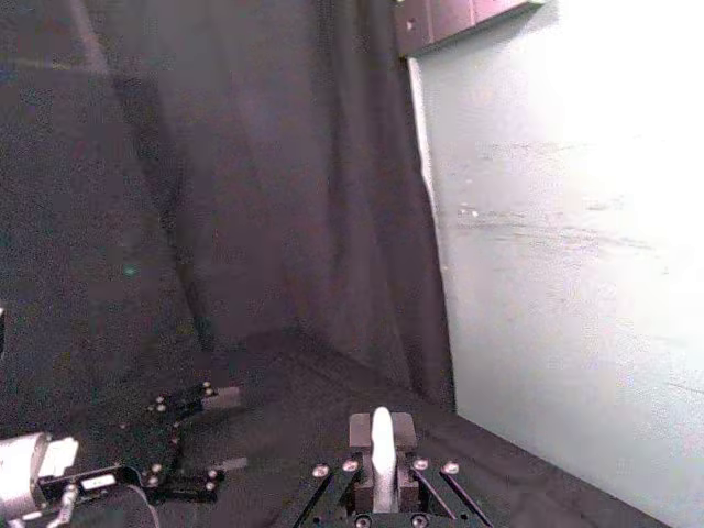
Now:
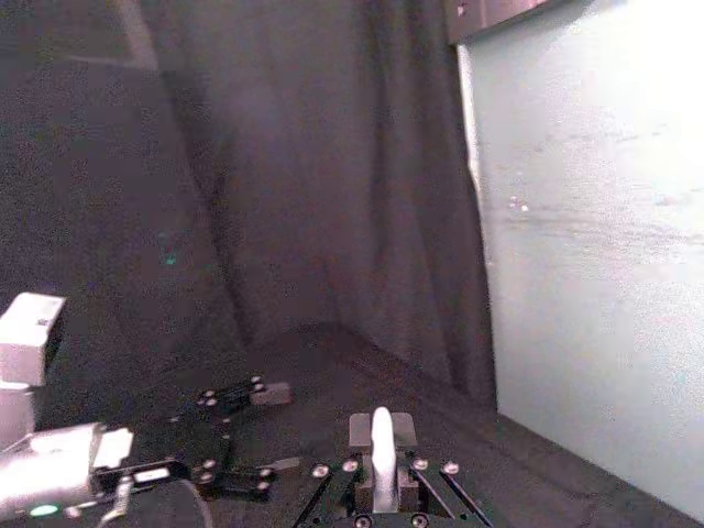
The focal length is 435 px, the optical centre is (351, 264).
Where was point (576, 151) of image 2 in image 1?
[520, 159]
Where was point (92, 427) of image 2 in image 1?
[36, 437]
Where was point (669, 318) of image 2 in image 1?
[606, 315]
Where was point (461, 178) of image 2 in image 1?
[415, 185]
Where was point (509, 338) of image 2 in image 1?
[466, 340]
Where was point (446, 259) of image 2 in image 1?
[403, 264]
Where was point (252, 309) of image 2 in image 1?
[211, 317]
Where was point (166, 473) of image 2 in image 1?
[113, 479]
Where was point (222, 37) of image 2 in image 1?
[177, 48]
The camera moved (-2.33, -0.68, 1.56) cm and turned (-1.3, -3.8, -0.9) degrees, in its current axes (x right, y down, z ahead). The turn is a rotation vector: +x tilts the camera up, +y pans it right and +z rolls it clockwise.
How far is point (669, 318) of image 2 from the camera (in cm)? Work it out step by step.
Match in image 1: (606, 315)
Lens distortion: small
Corrected for the turn = (606, 315) rotated by (1.3, 3.8, 0.9) degrees = (645, 311)
Disparity in x = 645 − 669 = -24 px
Pixels from centre = 645 − 351 = 294 px
Depth = (focal length × move right − pixels from centre × move ahead) ÷ disparity = (435 × (-2.33) − 294 × 1.56) ÷ (-24) = (-1013.55 − 458.64) ÷ (-24) = -1472.19 ÷ (-24) = 61.3 cm
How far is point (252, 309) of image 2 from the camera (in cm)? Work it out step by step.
Match in image 1: (211, 317)
Lens distortion: small
Corrected for the turn = (211, 317) rotated by (1.3, 3.8, 0.9) degrees = (242, 304)
Disparity in x = 242 − 252 = -10 px
Pixels from centre = 242 − 351 = -109 px
Depth = (focal length × move right − pixels from centre × move ahead) ÷ disparity = (435 × (-2.33) − (-109) × 1.56) ÷ (-10) = (-1013.55 − (-170.04)) ÷ (-10) = -843.51 ÷ (-10) = 84.4 cm
